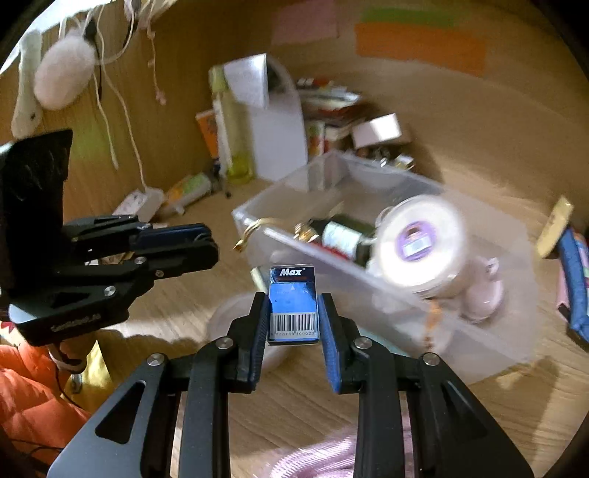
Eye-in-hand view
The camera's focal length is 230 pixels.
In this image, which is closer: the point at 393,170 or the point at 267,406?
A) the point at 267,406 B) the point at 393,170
A
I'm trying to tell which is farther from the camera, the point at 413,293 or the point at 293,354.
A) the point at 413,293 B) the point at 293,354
B
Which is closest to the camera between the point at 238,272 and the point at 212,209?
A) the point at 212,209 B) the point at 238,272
B
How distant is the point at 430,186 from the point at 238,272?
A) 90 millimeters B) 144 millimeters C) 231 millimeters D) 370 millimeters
C
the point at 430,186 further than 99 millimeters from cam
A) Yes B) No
A
